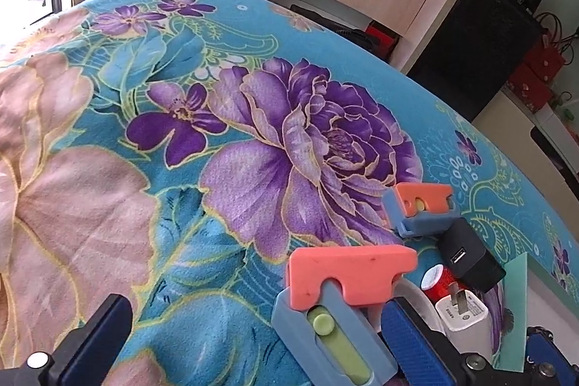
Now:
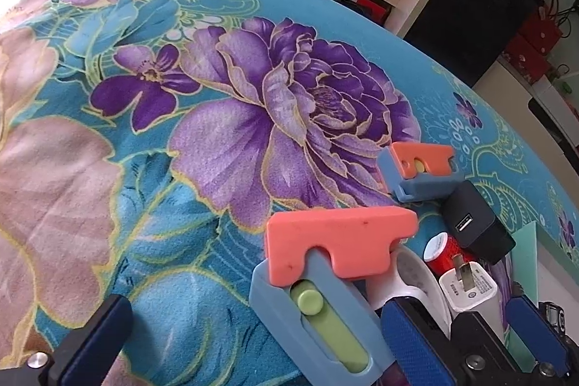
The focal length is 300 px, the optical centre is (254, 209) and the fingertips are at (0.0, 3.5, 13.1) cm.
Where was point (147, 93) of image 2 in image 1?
[179, 130]
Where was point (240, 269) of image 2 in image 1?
[262, 294]
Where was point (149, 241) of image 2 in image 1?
[185, 266]
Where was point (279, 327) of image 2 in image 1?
[296, 344]
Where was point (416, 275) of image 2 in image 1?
[414, 302]
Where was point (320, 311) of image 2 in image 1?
[331, 332]
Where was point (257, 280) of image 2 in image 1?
[280, 305]
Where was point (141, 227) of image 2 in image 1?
[178, 254]
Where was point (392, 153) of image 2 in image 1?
[396, 193]
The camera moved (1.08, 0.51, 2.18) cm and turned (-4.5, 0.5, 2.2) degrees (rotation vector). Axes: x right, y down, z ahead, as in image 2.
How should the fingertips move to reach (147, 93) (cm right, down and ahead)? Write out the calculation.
In image 1: (179, 130)
Lens distortion: too large to triangulate
Depth by eye ~ 16.0 cm
Right of the camera ~ -6.3 cm
Down from the camera ~ -6.9 cm
Offset = (right, down, depth) - fingertips = (-6.3, -6.9, 16.0) - (0.0, 3.5, 13.1) = (-6.3, -10.4, 2.9) cm
Between the fingers? no
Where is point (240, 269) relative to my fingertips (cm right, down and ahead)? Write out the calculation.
In image 1: (262, 294)
Lens distortion: small
Without the rotation = (262, 294) rotated by (4.5, -0.5, -2.2) degrees = (262, 269)
Shift in x = 262 - 240 = 22 px
Pixels from centre = 262 - 254 = 8 px
Depth = (focal length * move right - pixels from centre * move ahead) / shift = (300 * 1.08 - 8 * 2.18) / 22 = (324 - 17.44) / 22 = 306.56 / 22 = 13.9 cm
Right of the camera = (x - centre x) * depth / focal length = (240 - 254) * 13.9 / 300 = -0.6 cm
Down from the camera = (y - centre y) * depth / focal length = (269 - 209) * 13.9 / 300 = 2.8 cm
Offset = (right, down, depth) - fingertips = (-0.6, 2.8, 13.9) - (0.0, 3.5, 13.1) = (-0.6, -0.7, 0.8) cm
Between the fingers? maybe
